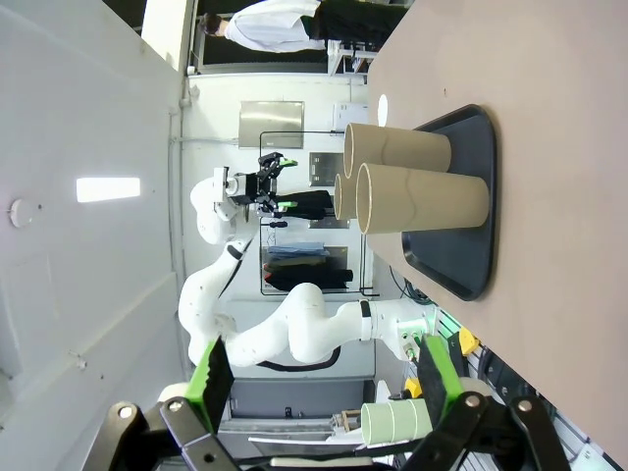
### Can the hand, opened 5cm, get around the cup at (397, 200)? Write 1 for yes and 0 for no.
0

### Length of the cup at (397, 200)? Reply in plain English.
It comes to about 17.2cm.

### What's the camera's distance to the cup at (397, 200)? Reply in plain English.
Around 38.8cm.

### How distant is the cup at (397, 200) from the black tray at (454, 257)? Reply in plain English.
It comes to 18.1cm.

